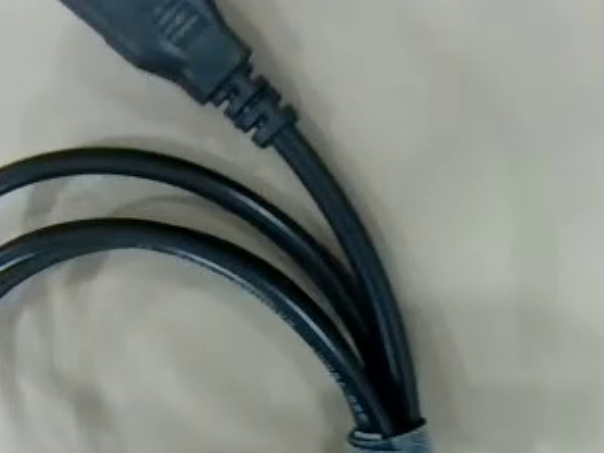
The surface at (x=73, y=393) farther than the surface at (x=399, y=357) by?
3.9 cm
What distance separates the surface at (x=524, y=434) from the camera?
16.4 cm
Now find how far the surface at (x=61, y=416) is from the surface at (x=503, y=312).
12.7 cm
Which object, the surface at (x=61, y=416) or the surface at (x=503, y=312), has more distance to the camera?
The surface at (x=61, y=416)
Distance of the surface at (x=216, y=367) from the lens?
17.8 cm
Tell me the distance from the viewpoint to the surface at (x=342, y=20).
15.3 cm
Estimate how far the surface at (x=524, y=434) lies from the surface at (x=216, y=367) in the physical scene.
8.0 cm
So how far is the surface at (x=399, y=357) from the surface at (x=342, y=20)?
7.5 cm
